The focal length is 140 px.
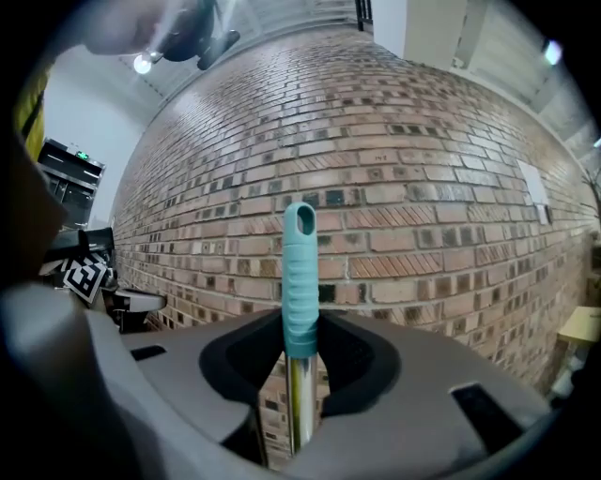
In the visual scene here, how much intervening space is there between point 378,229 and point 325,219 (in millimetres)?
136

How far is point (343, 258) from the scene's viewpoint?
33.4 cm

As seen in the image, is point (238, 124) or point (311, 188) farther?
point (238, 124)

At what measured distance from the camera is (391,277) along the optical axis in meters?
0.29

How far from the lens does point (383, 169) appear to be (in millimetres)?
340

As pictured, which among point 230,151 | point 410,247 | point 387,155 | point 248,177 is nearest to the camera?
point 410,247

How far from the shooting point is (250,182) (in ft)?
1.47

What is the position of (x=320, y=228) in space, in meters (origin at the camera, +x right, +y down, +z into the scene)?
(0.049, -0.025, 0.359)

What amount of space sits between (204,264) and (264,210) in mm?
298

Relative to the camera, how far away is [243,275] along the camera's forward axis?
0.40 metres

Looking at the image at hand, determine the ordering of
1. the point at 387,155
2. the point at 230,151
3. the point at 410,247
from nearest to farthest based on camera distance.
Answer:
the point at 410,247
the point at 387,155
the point at 230,151

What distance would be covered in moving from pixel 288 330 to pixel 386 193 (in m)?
0.38

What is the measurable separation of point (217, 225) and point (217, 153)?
369 mm

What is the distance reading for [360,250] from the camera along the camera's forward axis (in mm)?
325

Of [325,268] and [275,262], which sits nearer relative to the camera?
[325,268]

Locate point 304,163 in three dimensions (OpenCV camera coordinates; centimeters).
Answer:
(0.9, -22.9, 40.5)

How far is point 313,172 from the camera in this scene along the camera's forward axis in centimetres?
39.2

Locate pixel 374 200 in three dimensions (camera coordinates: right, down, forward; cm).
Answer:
(18.6, -9.8, 33.5)

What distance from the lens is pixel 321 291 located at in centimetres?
33.3

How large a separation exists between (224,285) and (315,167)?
0.46m

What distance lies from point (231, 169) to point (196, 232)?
0.921 ft

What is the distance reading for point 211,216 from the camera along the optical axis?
469 mm

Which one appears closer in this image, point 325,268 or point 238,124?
point 325,268
